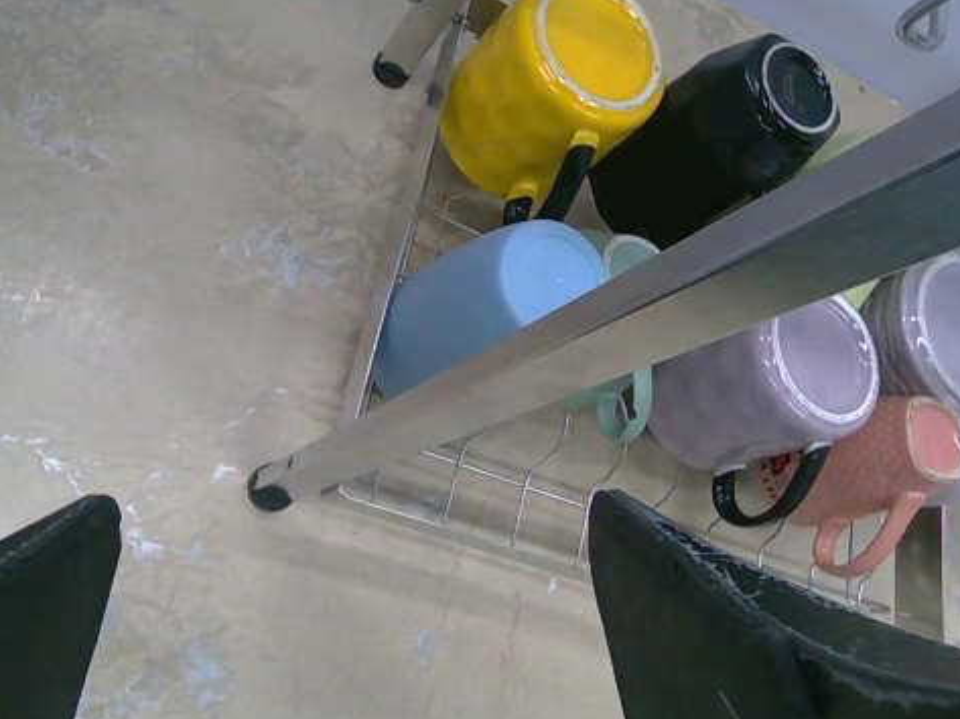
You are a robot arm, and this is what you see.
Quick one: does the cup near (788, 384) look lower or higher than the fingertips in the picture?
higher
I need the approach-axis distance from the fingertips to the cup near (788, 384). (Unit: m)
0.157m
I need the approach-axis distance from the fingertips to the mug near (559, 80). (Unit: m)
0.252m
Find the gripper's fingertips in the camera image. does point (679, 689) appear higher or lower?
lower
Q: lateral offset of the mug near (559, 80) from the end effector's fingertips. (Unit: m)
0.083m to the right
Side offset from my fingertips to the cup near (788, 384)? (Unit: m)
0.189m to the right
